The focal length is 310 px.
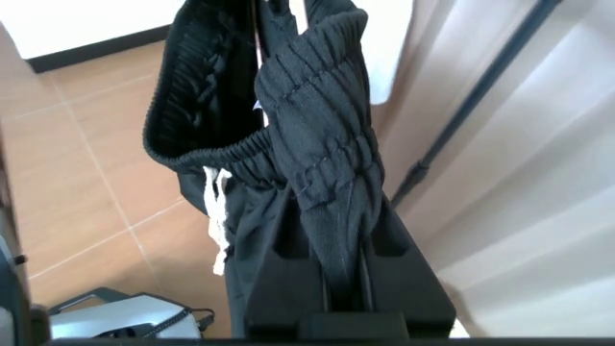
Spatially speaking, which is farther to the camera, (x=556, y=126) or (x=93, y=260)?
(x=93, y=260)

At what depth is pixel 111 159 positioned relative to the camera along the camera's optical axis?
4.546 ft

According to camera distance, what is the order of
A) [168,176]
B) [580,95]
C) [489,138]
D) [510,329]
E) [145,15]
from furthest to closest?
[145,15] → [168,176] → [510,329] → [489,138] → [580,95]

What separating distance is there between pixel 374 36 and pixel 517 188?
1.707 ft

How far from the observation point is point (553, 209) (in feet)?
2.35

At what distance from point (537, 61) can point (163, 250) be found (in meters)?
1.29

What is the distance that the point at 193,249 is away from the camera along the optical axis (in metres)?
1.24

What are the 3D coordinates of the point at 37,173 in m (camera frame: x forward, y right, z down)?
(1.270, -1.115, -0.010)

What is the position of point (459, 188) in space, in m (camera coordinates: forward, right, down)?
(0.907, 0.450, 0.038)

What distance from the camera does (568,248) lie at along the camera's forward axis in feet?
2.44

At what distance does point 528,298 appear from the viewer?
929mm

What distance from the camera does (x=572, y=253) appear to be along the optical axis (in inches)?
29.26

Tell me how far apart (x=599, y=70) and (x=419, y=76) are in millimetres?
356

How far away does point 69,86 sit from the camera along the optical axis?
5.123 feet

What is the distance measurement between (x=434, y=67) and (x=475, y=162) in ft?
0.90

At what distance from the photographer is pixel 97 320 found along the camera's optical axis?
866 mm

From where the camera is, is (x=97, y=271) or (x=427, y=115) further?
(x=97, y=271)

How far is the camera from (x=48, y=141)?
4.478 ft

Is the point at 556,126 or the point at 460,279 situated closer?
the point at 556,126

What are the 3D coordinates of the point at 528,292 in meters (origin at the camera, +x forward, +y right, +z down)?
(0.916, 0.660, 0.348)

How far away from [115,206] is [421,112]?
3.986ft

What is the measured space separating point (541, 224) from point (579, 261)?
119mm

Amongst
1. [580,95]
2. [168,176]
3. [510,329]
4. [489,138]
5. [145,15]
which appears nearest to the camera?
[580,95]
